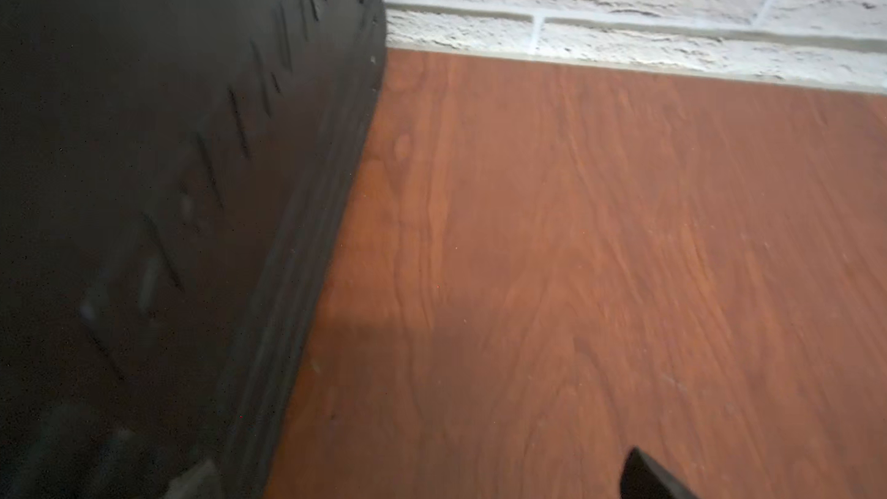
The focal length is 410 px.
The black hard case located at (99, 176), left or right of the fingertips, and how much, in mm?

Maybe 59 mm to the left.

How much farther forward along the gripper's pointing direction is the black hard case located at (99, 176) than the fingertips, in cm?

Roughly 1.0 cm.

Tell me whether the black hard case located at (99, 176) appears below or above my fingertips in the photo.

The black hard case located at (99, 176) appears above the fingertips in the photo.

